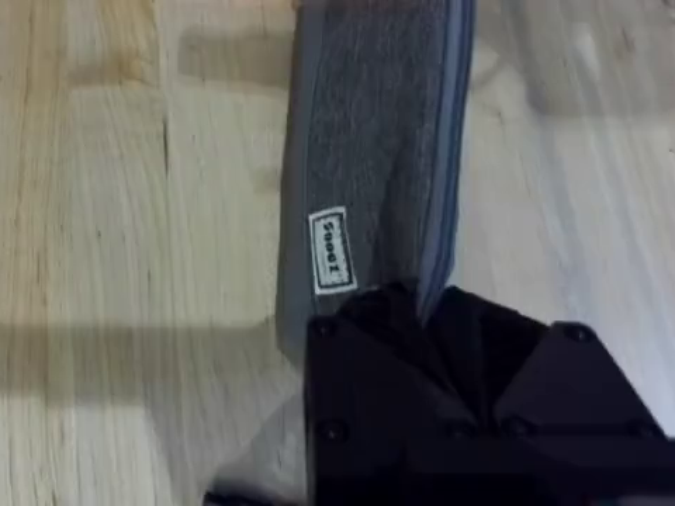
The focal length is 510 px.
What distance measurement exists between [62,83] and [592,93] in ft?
1.110

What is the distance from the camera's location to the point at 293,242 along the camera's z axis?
0.262 metres

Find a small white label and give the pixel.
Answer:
[328,252]

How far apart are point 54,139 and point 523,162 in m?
0.273

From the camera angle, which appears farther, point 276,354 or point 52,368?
point 276,354

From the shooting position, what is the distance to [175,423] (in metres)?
0.228

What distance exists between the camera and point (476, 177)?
320mm

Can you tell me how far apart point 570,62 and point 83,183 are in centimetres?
32.8

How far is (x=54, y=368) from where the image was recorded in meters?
0.216

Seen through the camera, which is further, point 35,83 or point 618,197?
point 618,197

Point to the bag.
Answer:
(376, 141)

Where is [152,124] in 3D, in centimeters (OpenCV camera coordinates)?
(-9.6, -6.6, 25.8)

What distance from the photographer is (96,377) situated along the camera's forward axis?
22.1 centimetres

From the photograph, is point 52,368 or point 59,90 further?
point 59,90

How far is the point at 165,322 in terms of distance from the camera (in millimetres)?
237

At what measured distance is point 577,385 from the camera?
0.114 metres

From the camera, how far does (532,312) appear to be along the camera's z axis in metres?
0.311

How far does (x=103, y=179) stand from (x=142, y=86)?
56 millimetres

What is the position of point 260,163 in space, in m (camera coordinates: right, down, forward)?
(-0.041, -0.048, 0.274)
